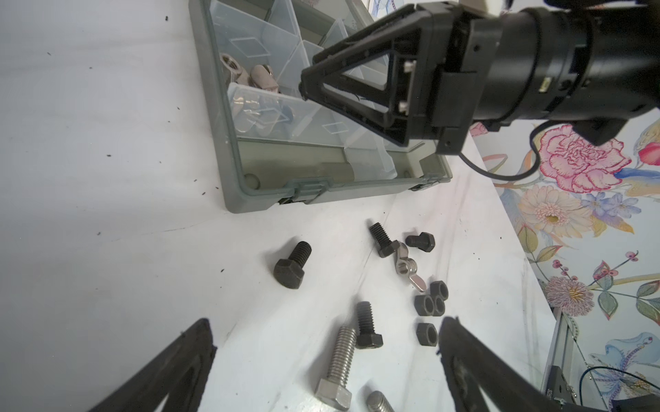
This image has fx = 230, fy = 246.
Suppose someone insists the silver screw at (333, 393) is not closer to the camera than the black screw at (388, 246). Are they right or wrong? Wrong.
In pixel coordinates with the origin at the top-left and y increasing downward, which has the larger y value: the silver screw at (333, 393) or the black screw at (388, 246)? The silver screw.
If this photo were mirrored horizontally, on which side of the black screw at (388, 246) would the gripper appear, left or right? Right.
